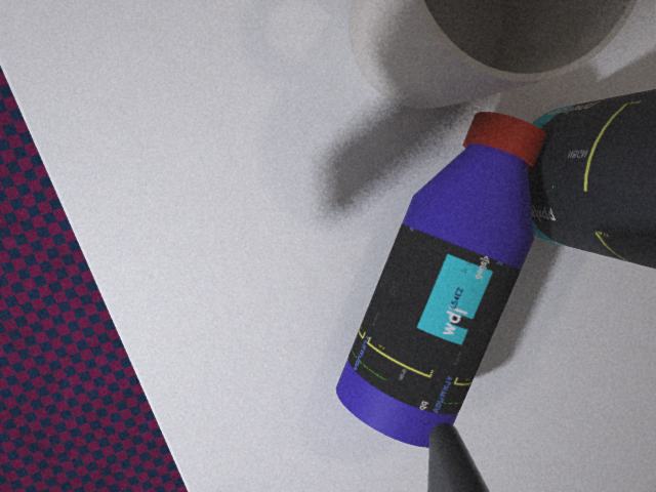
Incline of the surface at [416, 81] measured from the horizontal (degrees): 89
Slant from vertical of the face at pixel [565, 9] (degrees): 1
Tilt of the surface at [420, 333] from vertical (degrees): 62
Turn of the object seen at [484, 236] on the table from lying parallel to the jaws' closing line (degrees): 69
